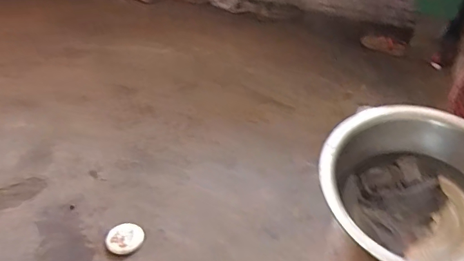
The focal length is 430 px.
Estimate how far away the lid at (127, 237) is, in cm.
142.6
